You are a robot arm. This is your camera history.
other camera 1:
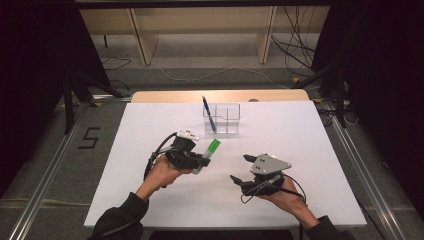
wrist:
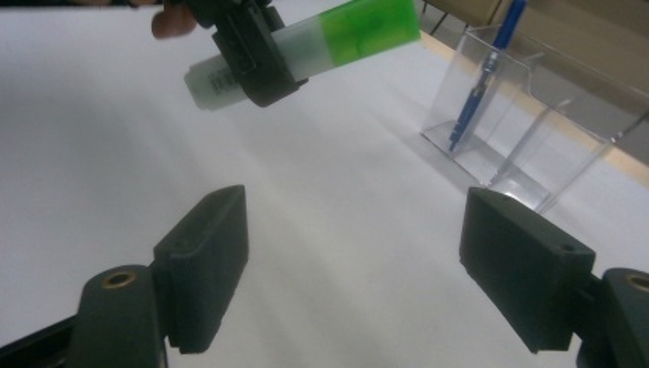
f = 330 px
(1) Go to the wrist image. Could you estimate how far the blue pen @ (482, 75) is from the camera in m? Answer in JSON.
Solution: {"answer_m": 0.255}
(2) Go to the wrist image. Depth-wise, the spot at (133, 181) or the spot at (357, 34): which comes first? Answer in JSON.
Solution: {"answer": "spot at (357, 34)"}
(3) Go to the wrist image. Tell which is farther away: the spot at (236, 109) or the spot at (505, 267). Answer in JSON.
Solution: {"answer": "spot at (236, 109)"}
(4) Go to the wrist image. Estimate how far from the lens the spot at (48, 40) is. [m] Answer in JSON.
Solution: {"answer_m": 0.324}
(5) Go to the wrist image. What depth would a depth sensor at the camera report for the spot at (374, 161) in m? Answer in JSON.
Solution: {"answer_m": 0.287}
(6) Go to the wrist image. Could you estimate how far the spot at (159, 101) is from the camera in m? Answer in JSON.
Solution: {"answer_m": 0.291}
